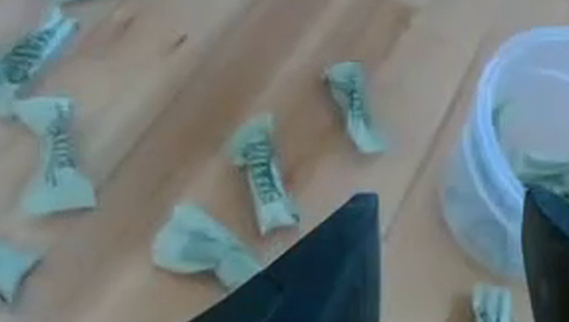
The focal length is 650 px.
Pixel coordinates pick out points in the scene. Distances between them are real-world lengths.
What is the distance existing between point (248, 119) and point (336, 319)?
26.5cm

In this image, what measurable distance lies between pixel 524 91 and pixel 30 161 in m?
0.222

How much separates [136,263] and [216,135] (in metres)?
0.070

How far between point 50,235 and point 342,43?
0.173 meters

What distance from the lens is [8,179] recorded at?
11.72 inches

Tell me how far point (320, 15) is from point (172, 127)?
0.351ft

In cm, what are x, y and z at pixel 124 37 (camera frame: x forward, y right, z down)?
(33.8, -7.8, -6.3)

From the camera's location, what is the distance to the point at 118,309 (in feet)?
0.923

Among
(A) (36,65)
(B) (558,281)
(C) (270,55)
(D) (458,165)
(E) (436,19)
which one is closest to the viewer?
(B) (558,281)

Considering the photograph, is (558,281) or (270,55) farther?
(270,55)

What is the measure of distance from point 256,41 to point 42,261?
146mm

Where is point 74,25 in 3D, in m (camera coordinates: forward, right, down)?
(0.331, -0.100, -0.067)

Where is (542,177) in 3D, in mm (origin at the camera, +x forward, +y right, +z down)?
(281, 117, 8)

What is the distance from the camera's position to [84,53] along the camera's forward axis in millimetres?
330

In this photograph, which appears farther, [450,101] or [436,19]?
[436,19]

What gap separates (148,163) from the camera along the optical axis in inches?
12.20

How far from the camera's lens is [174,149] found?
31.5cm

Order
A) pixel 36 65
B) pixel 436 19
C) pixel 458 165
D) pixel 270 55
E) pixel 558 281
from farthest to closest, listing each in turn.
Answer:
pixel 436 19 > pixel 270 55 > pixel 36 65 > pixel 458 165 > pixel 558 281

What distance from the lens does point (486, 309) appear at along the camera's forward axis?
294 millimetres

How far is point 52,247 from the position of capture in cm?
28.8

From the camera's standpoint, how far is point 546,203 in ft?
0.313

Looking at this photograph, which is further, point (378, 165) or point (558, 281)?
point (378, 165)

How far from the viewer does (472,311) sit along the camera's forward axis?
0.302 m
